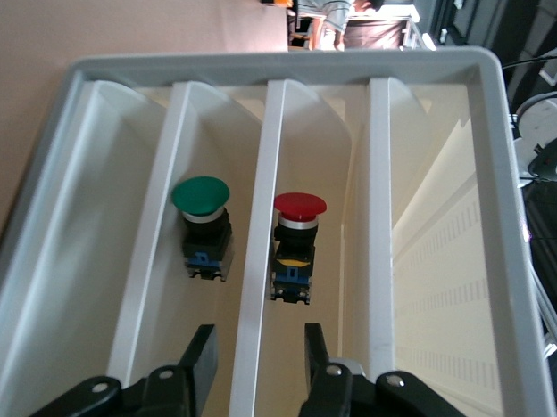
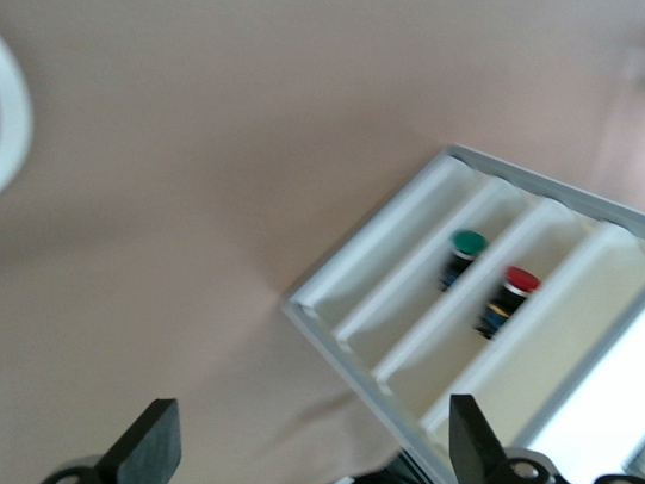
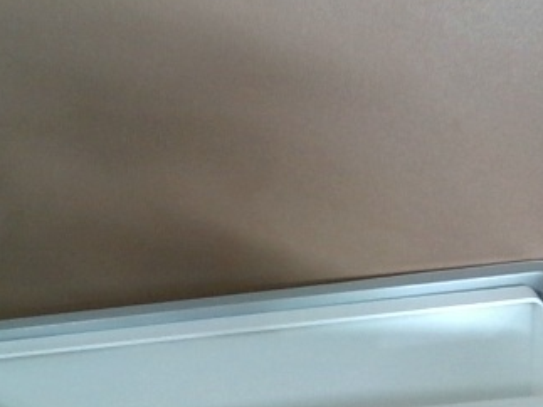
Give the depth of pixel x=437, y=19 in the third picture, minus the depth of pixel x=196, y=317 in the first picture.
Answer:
-5.6 centimetres
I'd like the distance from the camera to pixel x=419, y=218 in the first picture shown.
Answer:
roughly 34.5 centimetres
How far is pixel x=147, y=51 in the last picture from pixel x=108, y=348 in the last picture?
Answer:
roughly 11.4 centimetres
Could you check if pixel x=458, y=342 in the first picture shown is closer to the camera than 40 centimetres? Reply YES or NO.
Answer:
YES
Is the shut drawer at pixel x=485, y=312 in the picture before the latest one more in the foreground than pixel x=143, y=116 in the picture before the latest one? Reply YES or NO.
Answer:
NO
